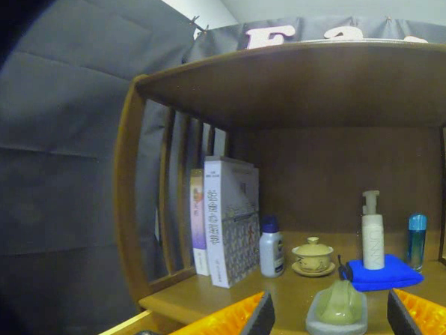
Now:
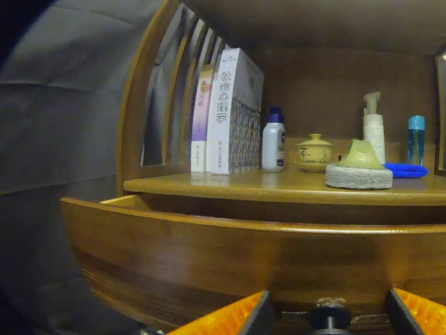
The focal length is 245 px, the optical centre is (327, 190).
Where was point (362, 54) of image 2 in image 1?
[362, 131]
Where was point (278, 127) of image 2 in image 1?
[274, 237]
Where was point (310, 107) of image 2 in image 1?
[310, 197]
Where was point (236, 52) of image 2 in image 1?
[219, 163]
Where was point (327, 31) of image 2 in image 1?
[319, 113]
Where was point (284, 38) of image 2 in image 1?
[276, 121]
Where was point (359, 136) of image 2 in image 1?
[361, 226]
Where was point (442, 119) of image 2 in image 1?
out of view
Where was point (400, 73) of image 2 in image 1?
[404, 151]
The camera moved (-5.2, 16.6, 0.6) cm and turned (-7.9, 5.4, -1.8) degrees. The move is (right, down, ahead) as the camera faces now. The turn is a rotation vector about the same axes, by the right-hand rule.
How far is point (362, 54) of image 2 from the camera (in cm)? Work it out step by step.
Same point in image 1: (362, 131)
Lens distortion: too large to triangulate
Depth by eye ≈ 53.1 cm
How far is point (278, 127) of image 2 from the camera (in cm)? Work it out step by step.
Same point in image 1: (274, 237)
Lens distortion: too large to triangulate
Depth by eye ≈ 42.9 cm
